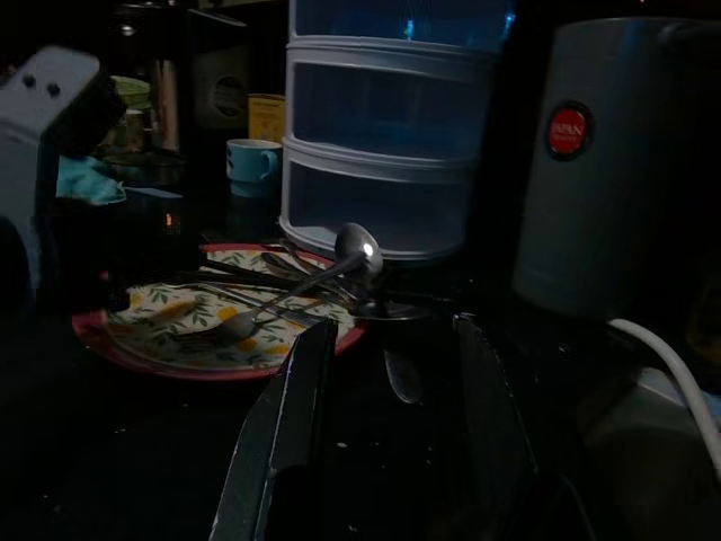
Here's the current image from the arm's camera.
Measured point to point, the surface at <172, 374> and the surface at <690, 355> are 0.409 m apart.
Measured point to point, the surface at <470, 139> and the spoon @ <338, 254> are 0.240 m apart.
Measured point to point, the surface at <309, 148> and the surface at <331, 49> are 0.099 m apart.
Measured point to point, the surface at <625, 446> and the surface at <560, 133> are 0.252 m apart.
As for the spoon @ <338, 254> and the surface at <470, 139>, the farther away is the surface at <470, 139>.
The range from the camera to the surface at <625, 446> is 0.335 m.
The surface at <560, 133> sits 0.386 m from the camera.
For the surface at <172, 374> versus the surface at <331, 49>, the deeper object is the surface at <331, 49>.
